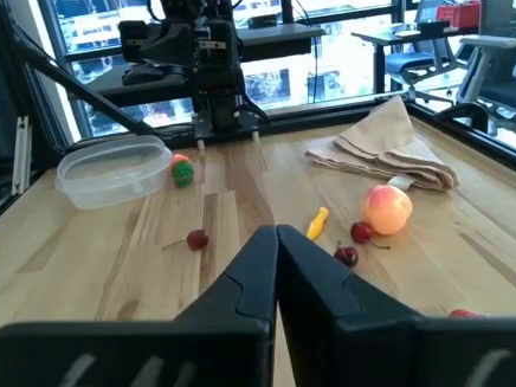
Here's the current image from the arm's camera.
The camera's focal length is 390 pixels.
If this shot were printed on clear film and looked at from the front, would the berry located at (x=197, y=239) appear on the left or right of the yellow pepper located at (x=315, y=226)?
left
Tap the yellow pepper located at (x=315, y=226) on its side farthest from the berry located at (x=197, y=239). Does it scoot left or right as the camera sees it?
left
